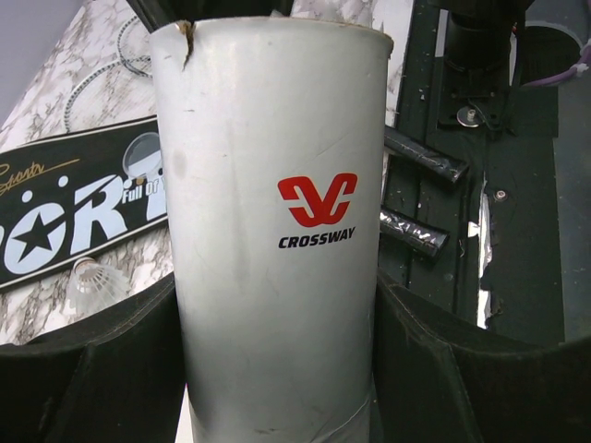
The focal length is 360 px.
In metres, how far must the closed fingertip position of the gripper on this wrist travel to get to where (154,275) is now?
0.32

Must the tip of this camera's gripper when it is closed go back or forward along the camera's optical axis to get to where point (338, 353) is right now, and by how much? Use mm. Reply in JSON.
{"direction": "back", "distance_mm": 52}

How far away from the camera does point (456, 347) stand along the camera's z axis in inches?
2.55

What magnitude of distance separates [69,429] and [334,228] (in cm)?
6.6

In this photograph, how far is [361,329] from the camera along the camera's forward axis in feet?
0.34

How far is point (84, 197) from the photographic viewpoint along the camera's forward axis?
19.24 inches

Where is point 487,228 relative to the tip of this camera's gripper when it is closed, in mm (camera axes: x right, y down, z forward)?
(183, -16, 187)

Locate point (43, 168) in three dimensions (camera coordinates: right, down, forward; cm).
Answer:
(-37.3, -8.5, 52.5)

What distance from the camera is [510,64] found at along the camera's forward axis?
1.304 ft

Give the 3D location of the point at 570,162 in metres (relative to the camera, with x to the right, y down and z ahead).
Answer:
(0.258, -0.060, 0.338)

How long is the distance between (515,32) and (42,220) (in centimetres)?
63.3

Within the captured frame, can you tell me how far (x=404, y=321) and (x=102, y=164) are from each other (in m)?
0.52

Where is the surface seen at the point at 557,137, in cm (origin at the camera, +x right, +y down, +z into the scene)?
(25.6, -8.8, 35.3)

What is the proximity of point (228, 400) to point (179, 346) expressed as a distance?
0.093 feet

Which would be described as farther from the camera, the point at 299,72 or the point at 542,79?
the point at 542,79

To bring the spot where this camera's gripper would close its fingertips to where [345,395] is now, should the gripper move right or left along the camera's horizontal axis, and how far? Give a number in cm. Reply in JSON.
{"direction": "right", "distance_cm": 2.0}

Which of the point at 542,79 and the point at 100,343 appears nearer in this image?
the point at 100,343

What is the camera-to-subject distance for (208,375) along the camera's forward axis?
98 mm

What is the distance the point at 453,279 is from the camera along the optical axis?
1.073 feet

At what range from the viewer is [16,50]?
67.8 cm

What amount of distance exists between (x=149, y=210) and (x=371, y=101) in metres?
0.41

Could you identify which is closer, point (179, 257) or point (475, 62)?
point (179, 257)

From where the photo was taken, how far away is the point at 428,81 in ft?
1.44

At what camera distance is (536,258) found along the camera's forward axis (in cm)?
31.2

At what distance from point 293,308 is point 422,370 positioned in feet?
0.10

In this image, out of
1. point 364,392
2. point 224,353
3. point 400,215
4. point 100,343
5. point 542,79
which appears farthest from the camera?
point 542,79

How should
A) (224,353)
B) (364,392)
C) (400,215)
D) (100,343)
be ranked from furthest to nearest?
(400,215)
(364,392)
(224,353)
(100,343)
